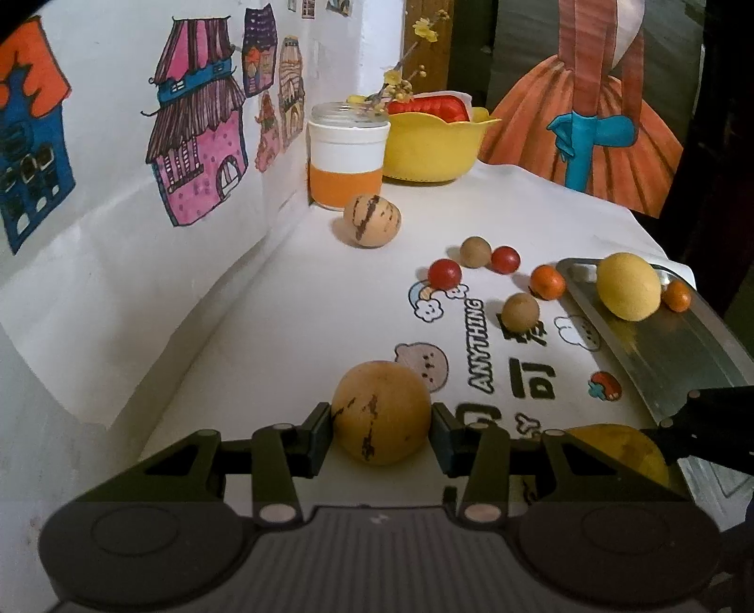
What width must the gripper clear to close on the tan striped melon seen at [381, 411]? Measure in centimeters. 4.1 cm
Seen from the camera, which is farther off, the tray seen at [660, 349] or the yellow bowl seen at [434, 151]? the yellow bowl
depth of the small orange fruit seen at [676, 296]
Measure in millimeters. 254 mm
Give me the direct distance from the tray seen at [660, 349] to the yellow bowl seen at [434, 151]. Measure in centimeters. 31.8 cm
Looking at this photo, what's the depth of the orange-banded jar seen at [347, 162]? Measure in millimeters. 314 mm
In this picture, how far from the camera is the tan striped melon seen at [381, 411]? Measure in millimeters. 136 mm
